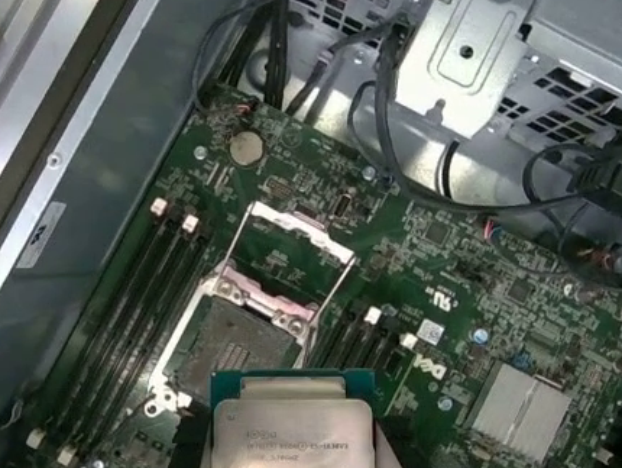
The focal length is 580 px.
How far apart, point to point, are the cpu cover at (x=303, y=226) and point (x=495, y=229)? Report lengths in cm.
About 11.2 cm
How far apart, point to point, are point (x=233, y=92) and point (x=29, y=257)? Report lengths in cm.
About 16.5 cm
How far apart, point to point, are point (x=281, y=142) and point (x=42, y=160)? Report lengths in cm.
About 17.4 cm
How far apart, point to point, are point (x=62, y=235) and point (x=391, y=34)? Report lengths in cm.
About 18.4 cm
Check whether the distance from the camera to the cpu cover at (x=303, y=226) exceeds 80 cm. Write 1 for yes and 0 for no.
0
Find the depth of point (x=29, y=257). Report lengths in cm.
About 22.2 cm
